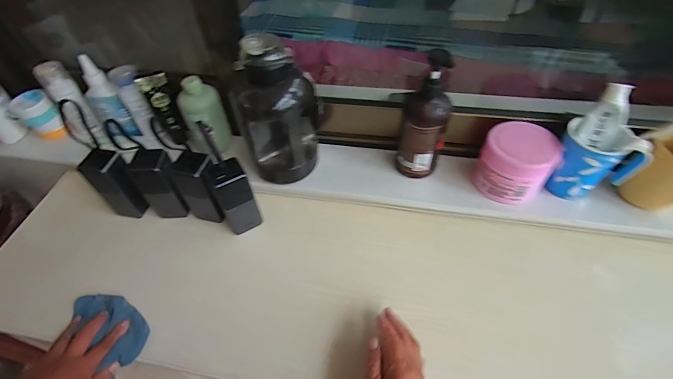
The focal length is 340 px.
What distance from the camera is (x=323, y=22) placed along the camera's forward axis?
163.4cm

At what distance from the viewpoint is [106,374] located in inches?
17.26

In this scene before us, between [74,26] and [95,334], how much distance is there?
2.443 feet

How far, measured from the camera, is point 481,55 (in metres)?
1.489

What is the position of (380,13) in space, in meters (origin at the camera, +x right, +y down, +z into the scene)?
(0.201, -0.800, 1.613)

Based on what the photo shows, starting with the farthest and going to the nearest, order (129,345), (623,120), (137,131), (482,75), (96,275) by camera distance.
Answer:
1. (482,75)
2. (137,131)
3. (96,275)
4. (623,120)
5. (129,345)

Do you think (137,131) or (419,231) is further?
(137,131)

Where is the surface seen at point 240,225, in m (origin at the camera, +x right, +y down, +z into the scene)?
(-0.161, 0.060, 0.569)

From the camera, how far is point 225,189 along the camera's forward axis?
497 millimetres

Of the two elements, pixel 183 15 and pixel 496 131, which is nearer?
pixel 496 131

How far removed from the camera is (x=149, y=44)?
0.725 metres

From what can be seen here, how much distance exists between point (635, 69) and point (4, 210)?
7.009ft

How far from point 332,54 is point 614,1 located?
132.6 cm

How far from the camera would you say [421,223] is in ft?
1.838

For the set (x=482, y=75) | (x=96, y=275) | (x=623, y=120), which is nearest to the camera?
(x=623, y=120)

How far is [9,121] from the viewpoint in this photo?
27.40 inches

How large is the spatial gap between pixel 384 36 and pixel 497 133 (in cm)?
123.5

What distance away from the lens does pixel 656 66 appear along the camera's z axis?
1428 millimetres

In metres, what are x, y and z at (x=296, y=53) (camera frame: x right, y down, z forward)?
(-0.178, -0.604, 1.556)

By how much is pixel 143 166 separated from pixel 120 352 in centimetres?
26.7

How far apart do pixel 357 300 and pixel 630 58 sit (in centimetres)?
173.5

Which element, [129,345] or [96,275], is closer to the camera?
[129,345]

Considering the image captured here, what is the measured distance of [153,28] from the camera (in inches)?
28.05
